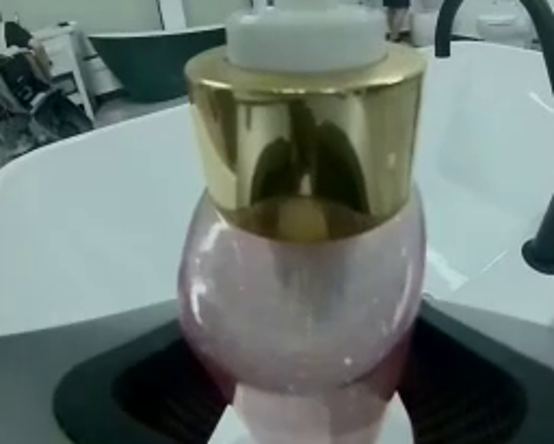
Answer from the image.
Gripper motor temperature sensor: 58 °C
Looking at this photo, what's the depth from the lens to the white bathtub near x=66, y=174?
25.4 inches.
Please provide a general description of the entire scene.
A rounded, pinkish bottle with a shiny gold collar and a white top is seen close to the camera. Behind it is a large white bathtub with a black tap at the right. A dark green tub and other furnishings appear in the background.
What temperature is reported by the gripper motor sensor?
58 °C
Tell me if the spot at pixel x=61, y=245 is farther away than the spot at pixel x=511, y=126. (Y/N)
N.
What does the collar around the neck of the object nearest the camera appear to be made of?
It appears to be made of polished metal or plastic with a metallic finish.
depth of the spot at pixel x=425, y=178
42.0 inches.
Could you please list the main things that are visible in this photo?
The photo shows a bottle, a white bathtub, a black tap, a dark green tub and part of a dark gripper or mount.
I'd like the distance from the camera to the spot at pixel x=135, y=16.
114.7 inches.
